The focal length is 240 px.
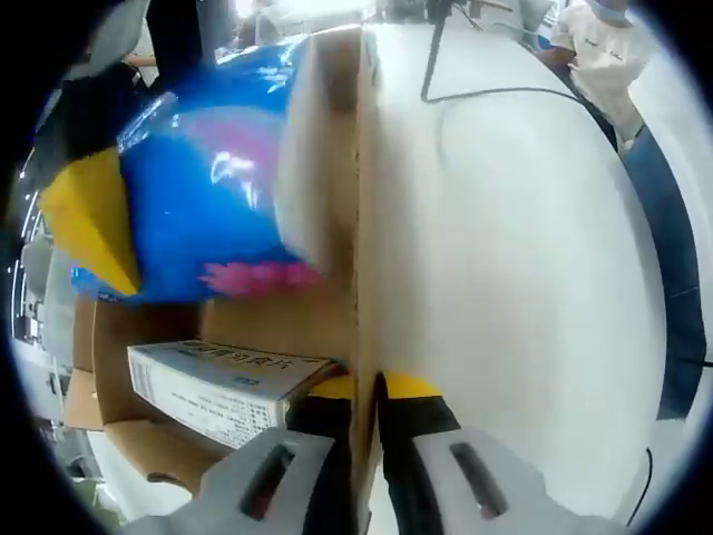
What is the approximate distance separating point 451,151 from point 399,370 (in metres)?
0.163

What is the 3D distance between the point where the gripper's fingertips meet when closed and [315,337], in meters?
0.033

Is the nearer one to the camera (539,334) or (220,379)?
(220,379)

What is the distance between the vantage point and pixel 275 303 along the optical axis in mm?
146

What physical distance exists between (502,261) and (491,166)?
79 mm

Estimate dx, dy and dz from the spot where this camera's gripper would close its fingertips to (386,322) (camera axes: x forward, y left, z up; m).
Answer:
(0.007, -0.013, 0.021)

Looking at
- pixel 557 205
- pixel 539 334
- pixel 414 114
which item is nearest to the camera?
pixel 539 334

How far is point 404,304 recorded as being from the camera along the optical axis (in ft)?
0.435

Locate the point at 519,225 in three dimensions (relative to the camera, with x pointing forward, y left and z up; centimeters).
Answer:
(13.5, -10.4, 3.1)

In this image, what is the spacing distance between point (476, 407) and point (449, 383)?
0.076 feet

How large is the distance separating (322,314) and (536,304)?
0.439 feet

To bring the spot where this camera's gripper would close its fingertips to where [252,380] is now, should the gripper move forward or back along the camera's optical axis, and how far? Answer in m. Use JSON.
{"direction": "back", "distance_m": 0.040}

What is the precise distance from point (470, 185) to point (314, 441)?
0.172 meters

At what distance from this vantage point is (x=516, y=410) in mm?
102

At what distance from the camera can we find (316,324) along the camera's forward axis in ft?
0.452

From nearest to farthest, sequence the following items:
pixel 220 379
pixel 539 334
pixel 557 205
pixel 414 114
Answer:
pixel 220 379
pixel 539 334
pixel 557 205
pixel 414 114

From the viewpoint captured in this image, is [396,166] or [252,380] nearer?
[252,380]

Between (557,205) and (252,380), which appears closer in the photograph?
(252,380)

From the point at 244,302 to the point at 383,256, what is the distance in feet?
0.332

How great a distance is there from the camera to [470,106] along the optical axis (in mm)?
178

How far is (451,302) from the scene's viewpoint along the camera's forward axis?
0.422 feet

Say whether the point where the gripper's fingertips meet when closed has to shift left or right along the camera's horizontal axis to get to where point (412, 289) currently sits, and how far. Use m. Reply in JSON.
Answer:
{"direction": "right", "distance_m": 0.028}

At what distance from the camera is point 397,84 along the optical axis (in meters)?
0.204

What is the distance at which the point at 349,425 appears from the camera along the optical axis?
0.226ft

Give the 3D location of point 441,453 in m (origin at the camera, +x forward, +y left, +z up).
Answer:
(0.051, -0.021, -0.052)

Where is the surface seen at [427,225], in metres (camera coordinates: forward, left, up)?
(0.145, -0.038, 0.029)

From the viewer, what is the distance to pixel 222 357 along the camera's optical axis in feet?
0.360
